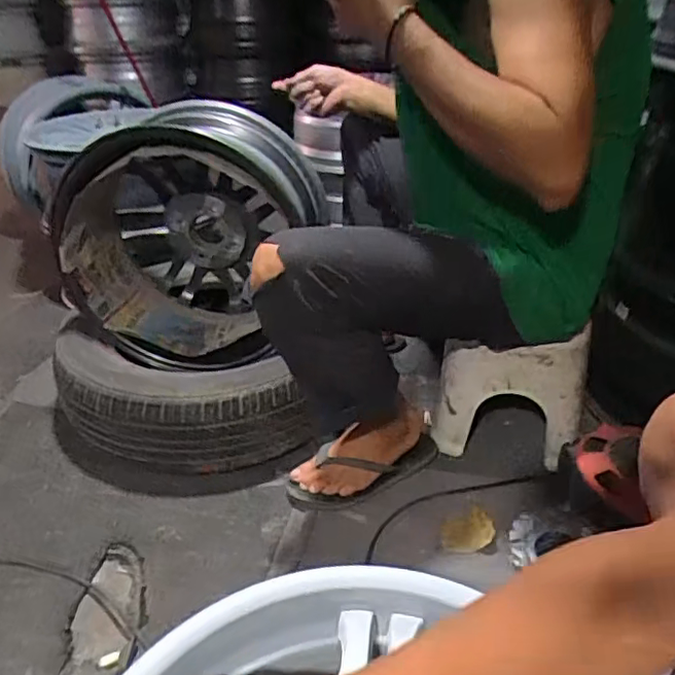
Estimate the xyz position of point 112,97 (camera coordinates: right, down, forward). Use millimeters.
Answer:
(-552, -589, 1456)

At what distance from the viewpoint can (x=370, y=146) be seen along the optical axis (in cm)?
107.5

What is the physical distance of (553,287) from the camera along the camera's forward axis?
80.1 cm

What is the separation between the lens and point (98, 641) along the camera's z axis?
735 millimetres

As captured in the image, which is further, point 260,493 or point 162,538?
point 260,493

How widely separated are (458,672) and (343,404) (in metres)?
0.456

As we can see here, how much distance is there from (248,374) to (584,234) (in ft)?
1.746

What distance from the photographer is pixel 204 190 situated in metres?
1.003

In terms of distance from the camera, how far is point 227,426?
0.897 m

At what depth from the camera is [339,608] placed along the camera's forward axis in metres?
0.572

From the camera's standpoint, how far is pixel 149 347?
1018 mm

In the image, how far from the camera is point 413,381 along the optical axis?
3.767ft

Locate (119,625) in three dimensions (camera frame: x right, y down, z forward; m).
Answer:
(-0.275, 0.363, 0.749)

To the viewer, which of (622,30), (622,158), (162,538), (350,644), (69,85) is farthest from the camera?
(69,85)

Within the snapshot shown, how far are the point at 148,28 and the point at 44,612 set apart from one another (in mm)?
1976

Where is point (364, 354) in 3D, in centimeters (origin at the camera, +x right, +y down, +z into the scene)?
(3.4, 2.1, 74.3)

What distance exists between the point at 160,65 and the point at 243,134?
1.448 metres

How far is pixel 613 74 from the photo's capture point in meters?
0.631

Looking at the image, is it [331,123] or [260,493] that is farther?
[331,123]

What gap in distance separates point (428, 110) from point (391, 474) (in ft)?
1.781

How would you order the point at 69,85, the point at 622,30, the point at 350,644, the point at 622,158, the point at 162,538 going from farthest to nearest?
the point at 69,85
the point at 162,538
the point at 622,158
the point at 622,30
the point at 350,644

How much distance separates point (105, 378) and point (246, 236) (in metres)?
0.331

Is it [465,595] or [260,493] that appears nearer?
[465,595]
